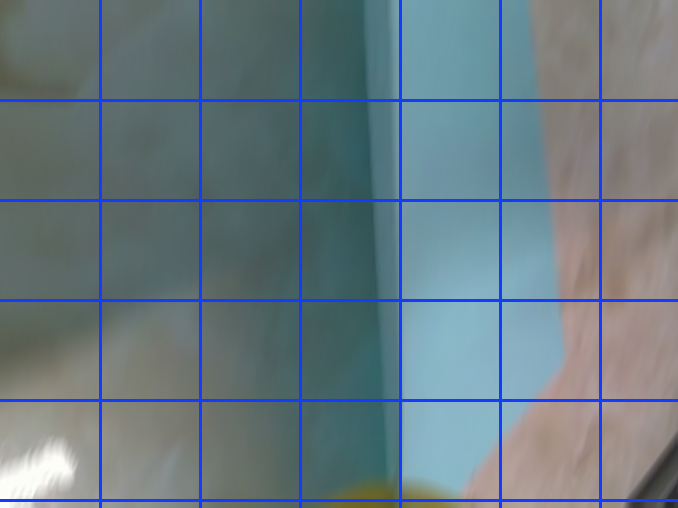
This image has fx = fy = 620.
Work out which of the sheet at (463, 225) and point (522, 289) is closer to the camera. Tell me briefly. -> It looks like the sheet at (463, 225) is nearer.
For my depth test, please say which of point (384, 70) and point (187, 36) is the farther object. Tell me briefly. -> Point (384, 70), I'd say.
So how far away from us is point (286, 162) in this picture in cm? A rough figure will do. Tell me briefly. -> Its depth is about 14 cm.
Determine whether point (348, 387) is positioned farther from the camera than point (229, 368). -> yes
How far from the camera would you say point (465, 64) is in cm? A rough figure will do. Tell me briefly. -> About 18 cm from the camera.
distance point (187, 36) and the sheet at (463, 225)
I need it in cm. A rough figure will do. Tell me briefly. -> Roughly 10 cm in a straight line.
